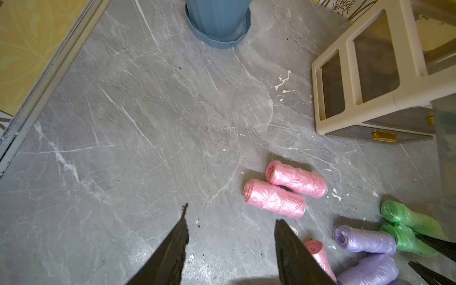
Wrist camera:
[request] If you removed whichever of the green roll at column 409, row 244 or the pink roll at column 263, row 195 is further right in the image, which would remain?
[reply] the pink roll
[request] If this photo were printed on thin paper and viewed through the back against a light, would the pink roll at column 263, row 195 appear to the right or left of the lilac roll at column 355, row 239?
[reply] right
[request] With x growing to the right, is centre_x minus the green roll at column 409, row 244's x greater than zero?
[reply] no
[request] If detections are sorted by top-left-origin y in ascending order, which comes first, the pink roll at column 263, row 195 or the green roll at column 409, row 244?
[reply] the pink roll
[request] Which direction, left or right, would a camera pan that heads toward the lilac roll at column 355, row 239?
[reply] right
